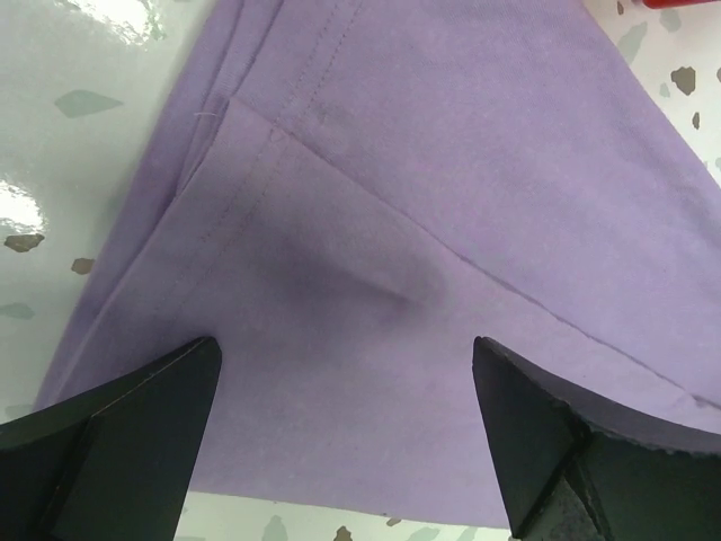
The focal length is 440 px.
Prompt: Could you check if the surface at (269, 484) is closer to the camera than 110 millimetres? Reply YES or NO.
Response: NO

Prompt: Give me the depth of the surface at (700, 35). Use millimetres. Roughly is fine. Reply in plain English.
Response: From the lens, the surface at (700, 35) is about 194 millimetres away.

Prompt: How far is the surface at (79, 29) from me, looking through this camera? Use millimetres. Roughly is fine. Reply in plain English.
Response: From where the picture was taken, the surface at (79, 29) is about 110 millimetres away.

Prompt: Measure how far the surface at (575, 365) and the surface at (79, 29) are from each other. Use millimetres. Roughly is fine. Reply in plain English.
Response: Going straight from the surface at (575, 365) to the surface at (79, 29) covers 250 millimetres.

Prompt: Can you estimate how far the surface at (199, 497) is from the surface at (700, 35)? Use millimetres. Roughly is fine. Reply in plain English.
Response: The straight-line distance between the surface at (700, 35) and the surface at (199, 497) is 289 millimetres.

Prompt: whats closer to the camera the surface at (575, 365) or the surface at (570, 135)
Reply in plain English.
Response: From the camera's viewpoint, the closer of the surface at (575, 365) and the surface at (570, 135) is the surface at (570, 135).

